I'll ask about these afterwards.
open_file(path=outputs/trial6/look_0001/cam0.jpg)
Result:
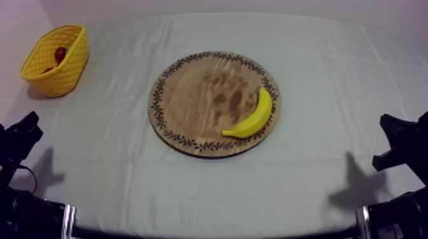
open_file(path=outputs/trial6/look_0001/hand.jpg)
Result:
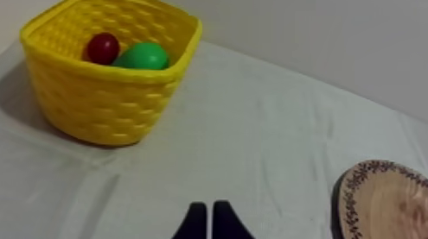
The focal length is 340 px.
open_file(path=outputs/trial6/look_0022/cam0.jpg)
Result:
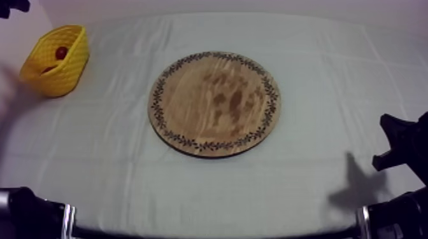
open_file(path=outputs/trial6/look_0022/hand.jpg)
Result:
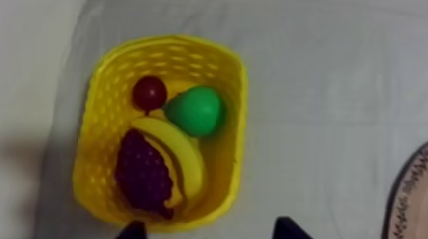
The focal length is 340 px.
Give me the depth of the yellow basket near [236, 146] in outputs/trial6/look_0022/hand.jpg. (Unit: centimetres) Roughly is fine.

38

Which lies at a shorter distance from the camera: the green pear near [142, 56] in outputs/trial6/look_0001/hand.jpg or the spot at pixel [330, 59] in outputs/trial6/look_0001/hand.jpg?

green pear near [142, 56] in outputs/trial6/look_0001/hand.jpg

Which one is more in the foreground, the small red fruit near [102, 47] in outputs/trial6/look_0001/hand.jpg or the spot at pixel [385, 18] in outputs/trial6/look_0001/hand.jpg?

small red fruit near [102, 47] in outputs/trial6/look_0001/hand.jpg

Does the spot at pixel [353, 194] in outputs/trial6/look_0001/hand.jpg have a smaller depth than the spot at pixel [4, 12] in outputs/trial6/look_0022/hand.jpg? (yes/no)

No

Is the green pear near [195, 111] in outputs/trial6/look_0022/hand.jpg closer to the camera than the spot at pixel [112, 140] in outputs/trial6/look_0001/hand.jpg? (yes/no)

No

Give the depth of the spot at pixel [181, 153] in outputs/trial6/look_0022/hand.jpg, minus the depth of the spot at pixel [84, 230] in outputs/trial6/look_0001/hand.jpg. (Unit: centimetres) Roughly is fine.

14

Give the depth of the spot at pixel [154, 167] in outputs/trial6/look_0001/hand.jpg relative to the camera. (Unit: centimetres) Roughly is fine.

36

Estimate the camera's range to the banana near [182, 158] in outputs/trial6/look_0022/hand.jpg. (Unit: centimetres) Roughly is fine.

41

